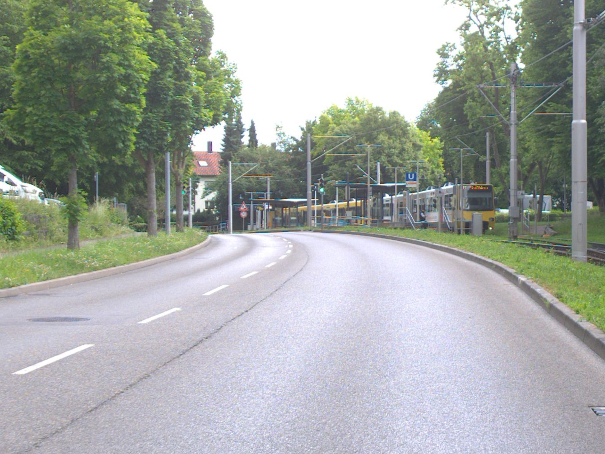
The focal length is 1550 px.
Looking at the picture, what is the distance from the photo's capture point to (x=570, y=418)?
36.3 feet

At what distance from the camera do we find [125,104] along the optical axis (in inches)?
1413

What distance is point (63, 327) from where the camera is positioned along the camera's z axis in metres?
19.3

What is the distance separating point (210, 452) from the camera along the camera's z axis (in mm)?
9476

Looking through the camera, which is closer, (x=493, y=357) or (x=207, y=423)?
(x=207, y=423)

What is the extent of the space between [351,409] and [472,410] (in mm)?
894

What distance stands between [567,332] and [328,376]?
5116 mm

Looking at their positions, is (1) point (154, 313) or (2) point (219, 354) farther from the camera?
(1) point (154, 313)

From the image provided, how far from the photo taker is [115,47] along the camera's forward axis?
35131 mm

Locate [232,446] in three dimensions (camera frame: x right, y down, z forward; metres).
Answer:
(-0.44, 1.37, 9.76)

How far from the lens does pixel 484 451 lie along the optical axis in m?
9.49

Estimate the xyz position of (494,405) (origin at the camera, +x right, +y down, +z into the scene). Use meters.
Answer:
(1.44, 1.34, 11.60)

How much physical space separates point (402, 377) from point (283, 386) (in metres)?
1.24

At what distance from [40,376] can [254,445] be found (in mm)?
4511

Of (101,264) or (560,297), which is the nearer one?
(560,297)

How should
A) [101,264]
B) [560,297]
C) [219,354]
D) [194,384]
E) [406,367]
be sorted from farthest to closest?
[101,264] → [560,297] → [219,354] → [406,367] → [194,384]

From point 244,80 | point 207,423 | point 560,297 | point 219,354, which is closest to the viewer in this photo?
point 207,423

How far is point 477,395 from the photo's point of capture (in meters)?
12.4

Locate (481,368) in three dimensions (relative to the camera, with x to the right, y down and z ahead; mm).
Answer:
(1663, 1308, 14374)

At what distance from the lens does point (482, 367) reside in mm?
14427

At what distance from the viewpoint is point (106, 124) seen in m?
37.6

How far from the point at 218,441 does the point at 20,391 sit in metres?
3.20

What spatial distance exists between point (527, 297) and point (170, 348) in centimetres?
916
